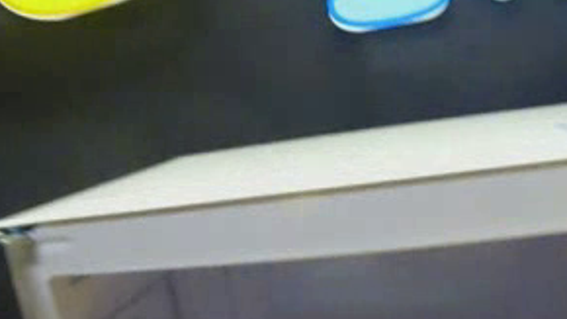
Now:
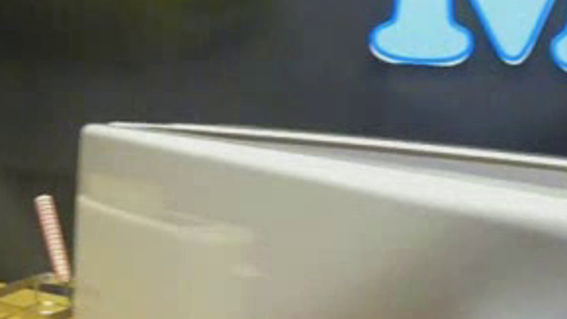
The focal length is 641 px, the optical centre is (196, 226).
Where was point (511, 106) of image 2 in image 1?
[515, 49]
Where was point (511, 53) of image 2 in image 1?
out of view
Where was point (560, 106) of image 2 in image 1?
out of view
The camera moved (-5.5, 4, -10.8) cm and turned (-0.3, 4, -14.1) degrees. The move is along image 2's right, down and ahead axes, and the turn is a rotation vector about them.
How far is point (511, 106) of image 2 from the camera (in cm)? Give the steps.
In image 1: (515, 49)
Lens distortion: too large to triangulate
Depth by eye ≈ 60.0 cm
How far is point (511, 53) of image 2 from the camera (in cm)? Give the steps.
In image 1: out of view, so can't triangulate
Depth by eye ≈ 59.1 cm
